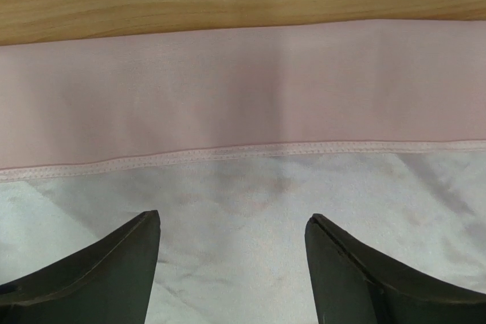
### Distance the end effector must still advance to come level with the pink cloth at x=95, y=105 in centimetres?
Around 8.4 centimetres.

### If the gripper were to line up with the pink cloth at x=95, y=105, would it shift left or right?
Left.

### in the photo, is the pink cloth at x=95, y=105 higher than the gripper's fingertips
Yes.

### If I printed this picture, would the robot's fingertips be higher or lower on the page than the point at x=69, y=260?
Higher.

